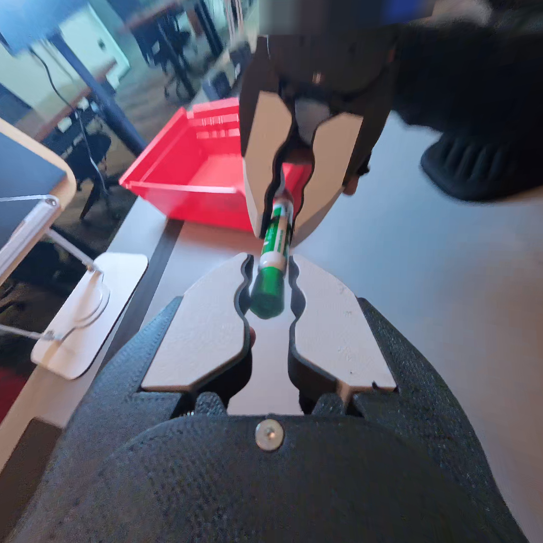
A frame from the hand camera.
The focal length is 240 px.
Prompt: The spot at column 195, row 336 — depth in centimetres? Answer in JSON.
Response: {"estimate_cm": 7.7}

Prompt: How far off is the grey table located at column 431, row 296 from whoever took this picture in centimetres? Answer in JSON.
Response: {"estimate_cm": 25.5}

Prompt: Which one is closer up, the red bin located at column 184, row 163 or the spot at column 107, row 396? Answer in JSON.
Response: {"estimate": "spot at column 107, row 396"}

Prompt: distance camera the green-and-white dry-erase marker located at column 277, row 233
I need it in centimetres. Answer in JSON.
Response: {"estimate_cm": 15.7}

